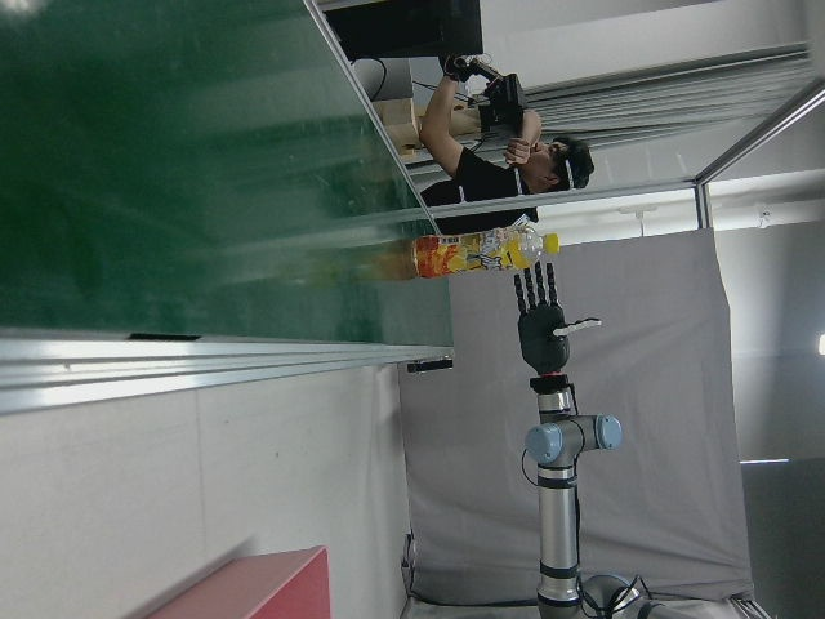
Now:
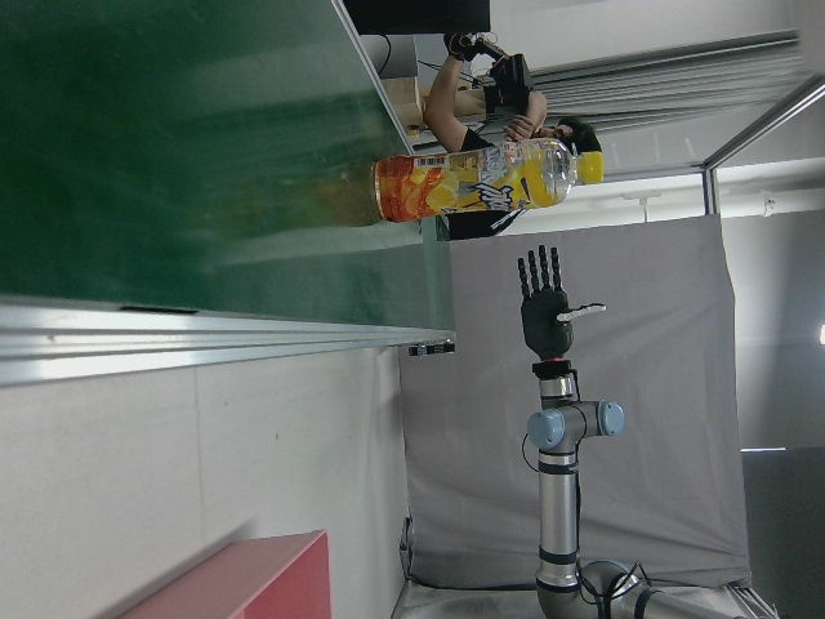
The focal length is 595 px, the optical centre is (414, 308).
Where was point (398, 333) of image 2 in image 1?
[397, 351]
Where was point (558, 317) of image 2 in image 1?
[555, 332]
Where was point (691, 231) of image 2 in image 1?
[685, 245]
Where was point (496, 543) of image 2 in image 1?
[498, 559]
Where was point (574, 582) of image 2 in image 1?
[575, 596]
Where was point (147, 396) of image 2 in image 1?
[150, 416]
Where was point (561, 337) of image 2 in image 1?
[558, 351]
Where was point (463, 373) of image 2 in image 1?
[462, 388]
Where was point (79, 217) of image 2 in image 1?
[91, 257]
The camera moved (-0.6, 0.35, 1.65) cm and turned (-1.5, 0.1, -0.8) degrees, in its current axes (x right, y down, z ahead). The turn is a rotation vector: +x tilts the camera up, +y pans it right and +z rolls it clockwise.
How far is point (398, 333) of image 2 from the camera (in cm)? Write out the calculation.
Match in image 1: (397, 351)
Lens distortion: small
Corrected for the turn = (397, 351) rotated by (1.5, -0.1, 0.8) degrees = (395, 335)
Parallax in x = 395 - 398 = -3 px, too small to triangulate
Depth ~ 67.8 cm
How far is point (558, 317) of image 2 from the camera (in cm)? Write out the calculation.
Match in image 1: (555, 332)
Lens distortion: small
Corrected for the turn = (555, 332) rotated by (1.5, -0.1, 0.8) degrees = (554, 318)
Parallax in x = 554 - 558 = -4 px, too small to triangulate
Depth ~ 128.5 cm
